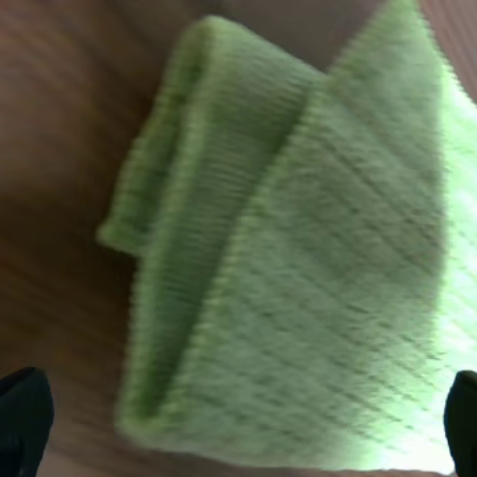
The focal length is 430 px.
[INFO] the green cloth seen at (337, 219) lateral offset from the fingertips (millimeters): right: 25
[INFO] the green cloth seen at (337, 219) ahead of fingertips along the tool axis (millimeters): 30
